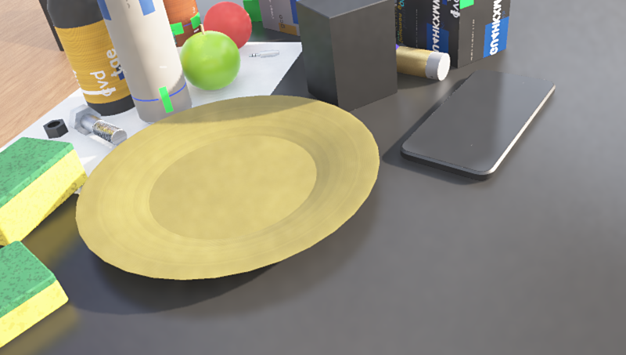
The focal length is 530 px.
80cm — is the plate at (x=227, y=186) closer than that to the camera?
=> Yes
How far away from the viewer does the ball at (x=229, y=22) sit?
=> It's 60.7cm away.
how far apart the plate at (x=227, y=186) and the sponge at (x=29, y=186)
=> It comes to 14.6cm.
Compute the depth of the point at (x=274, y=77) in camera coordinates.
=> 57.3cm, roughly.
